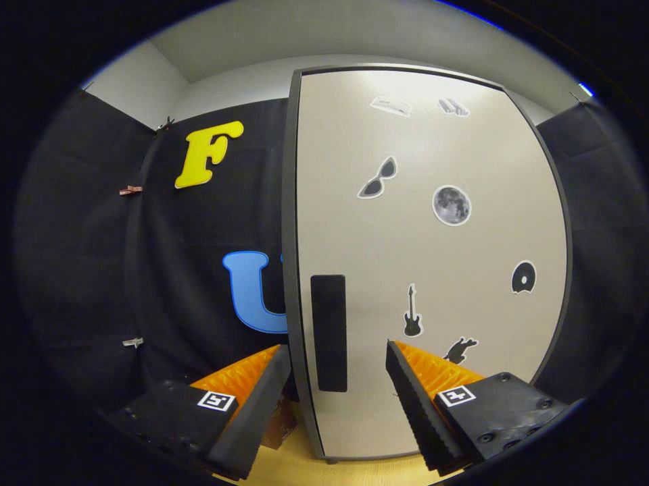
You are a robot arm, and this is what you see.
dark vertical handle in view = Yes
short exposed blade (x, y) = Not in view
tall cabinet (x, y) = (432, 256)
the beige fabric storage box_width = No beige fabric storage box in view
